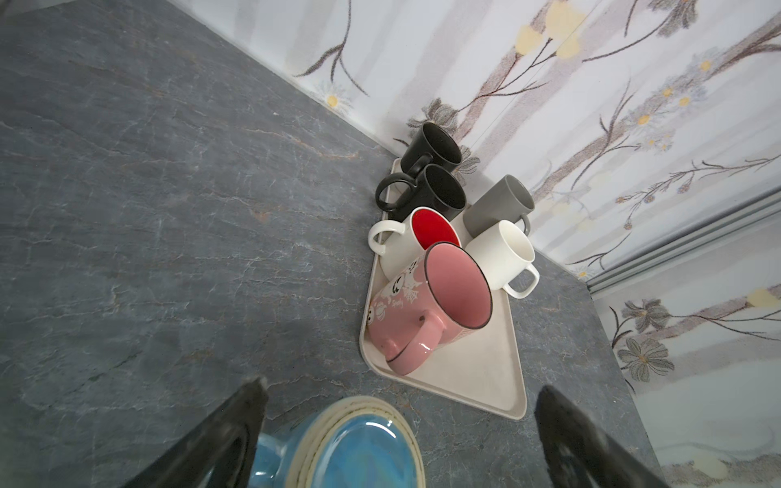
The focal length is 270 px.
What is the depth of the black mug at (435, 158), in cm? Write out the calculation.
Actual size ≈ 7.9 cm
Edge pixels: (411, 142), (452, 170)
Size in pixels = √((452 − 411)² + (170 − 142)²) = 50 px
Distance from the camera = focal length × actual size ÷ size in pixels = 270 × 7.9 ÷ 50 = 42.7 cm
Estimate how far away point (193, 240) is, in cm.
26.0
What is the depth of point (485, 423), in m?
0.346
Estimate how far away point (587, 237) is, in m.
0.740
